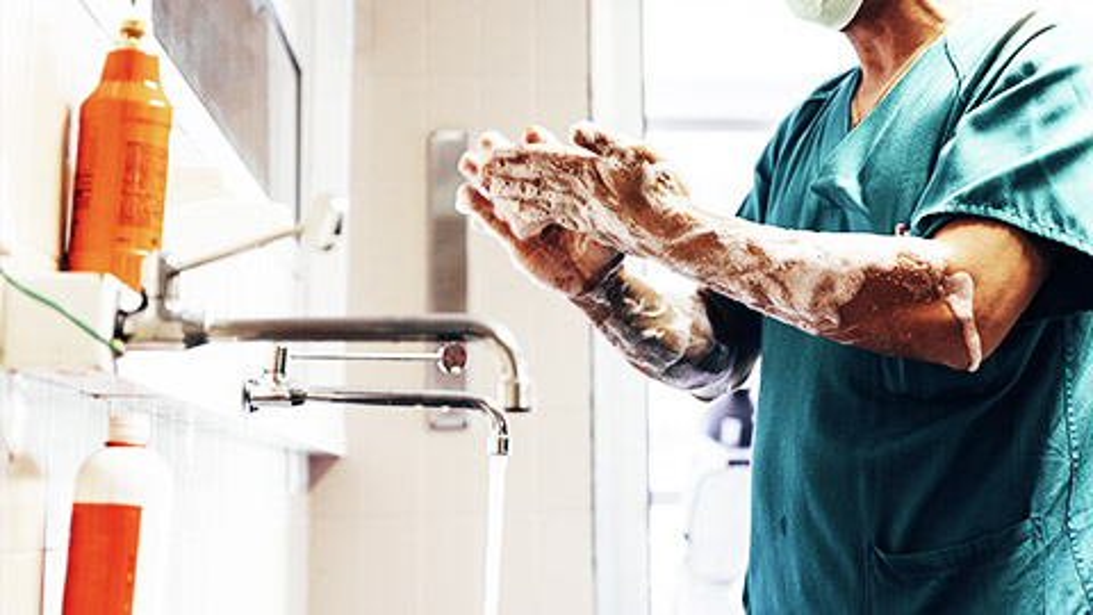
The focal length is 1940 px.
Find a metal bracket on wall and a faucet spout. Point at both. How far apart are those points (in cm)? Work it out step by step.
Metal bracket on wall: at (445, 253), depth: about 302.3 cm
Faucet spout: at (392, 333), depth: about 151.0 cm
Offset across the image: about 11.0 cm
Depth offset = 302.3 - 151.0 = 151.3 cm
Total distance = sqrt(offset across the image^2 + depth offset^2) = sqrt(11.0^2 + 151.3^2) = 151.7 cm
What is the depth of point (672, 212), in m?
1.735
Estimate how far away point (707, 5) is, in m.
3.279
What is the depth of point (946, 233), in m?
1.748
